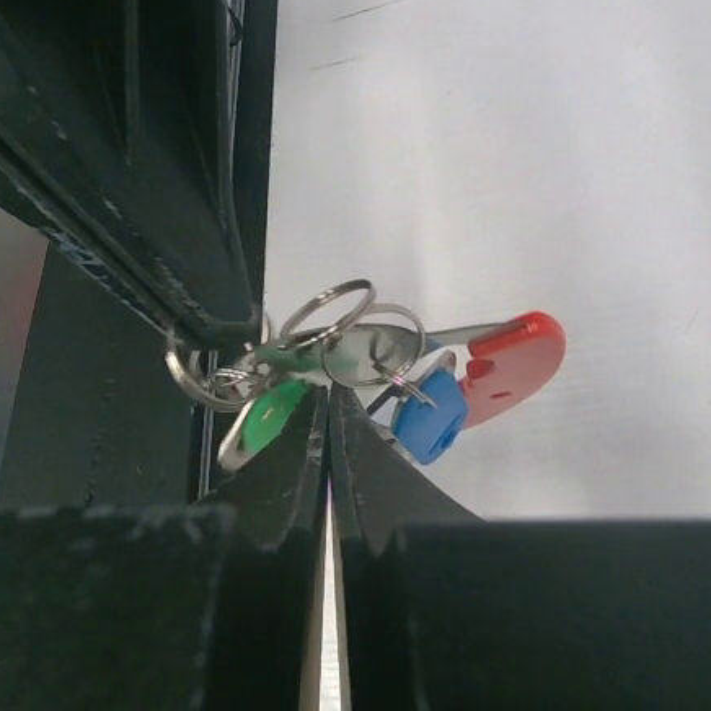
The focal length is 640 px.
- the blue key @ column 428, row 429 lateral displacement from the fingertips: right: 0.9 in
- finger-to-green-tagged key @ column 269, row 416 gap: 0.6 in
